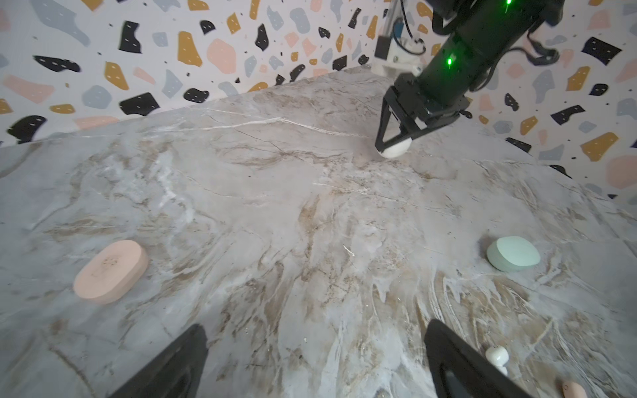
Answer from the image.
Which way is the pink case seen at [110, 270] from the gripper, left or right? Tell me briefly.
Left, that's it.
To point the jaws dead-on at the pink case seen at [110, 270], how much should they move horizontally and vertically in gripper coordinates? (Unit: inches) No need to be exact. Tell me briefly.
You'd move 8 inches left and 2 inches down.
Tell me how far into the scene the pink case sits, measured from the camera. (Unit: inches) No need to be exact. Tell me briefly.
8 inches from the camera.
